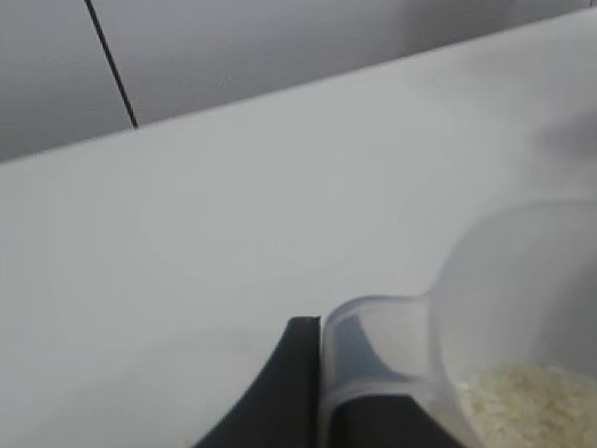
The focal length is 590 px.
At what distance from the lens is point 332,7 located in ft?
1.47

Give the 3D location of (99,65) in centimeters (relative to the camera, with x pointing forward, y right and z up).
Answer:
(42.3, -14.0, 11.2)

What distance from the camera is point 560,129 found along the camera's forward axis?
1.070 feet

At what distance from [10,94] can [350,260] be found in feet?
0.93

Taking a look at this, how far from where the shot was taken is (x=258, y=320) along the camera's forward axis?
0.845 feet

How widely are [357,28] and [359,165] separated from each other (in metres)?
0.18

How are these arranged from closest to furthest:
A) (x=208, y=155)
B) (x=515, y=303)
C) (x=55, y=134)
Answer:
(x=515, y=303) < (x=208, y=155) < (x=55, y=134)

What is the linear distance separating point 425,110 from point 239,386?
0.695 feet

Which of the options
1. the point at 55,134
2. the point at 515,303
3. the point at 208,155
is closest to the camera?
the point at 515,303

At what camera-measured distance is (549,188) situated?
29.1 cm

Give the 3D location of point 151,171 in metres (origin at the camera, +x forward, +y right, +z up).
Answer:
(0.355, -0.087, 0.031)

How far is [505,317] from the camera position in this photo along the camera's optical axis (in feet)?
0.78

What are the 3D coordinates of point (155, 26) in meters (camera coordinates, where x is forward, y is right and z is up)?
(0.418, -0.100, 0.138)

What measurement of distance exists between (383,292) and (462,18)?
32.2cm

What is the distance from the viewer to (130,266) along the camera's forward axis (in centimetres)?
29.6

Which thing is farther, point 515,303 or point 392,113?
point 392,113

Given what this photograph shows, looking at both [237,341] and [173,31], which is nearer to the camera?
[237,341]

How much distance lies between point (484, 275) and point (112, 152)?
242 mm

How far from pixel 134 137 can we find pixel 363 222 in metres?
0.18

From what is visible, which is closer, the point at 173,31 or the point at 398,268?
the point at 398,268

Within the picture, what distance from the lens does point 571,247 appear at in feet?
0.85

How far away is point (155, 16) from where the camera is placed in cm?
41.4

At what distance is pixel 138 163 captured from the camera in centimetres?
36.3
